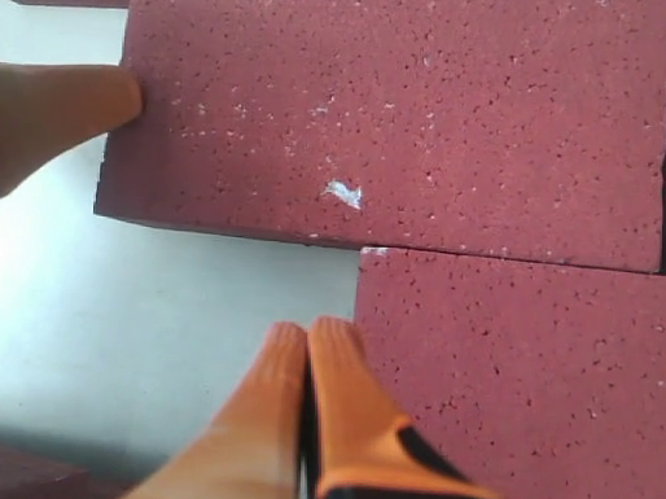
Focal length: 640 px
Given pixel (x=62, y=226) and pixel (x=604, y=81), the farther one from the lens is pixel (x=62, y=226).
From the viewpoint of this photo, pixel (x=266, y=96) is 11.0 inches away.
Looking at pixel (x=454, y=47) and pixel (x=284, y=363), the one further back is pixel (x=454, y=47).
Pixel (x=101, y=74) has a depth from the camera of 10.5 inches.
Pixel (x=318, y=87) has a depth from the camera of 10.8 inches.
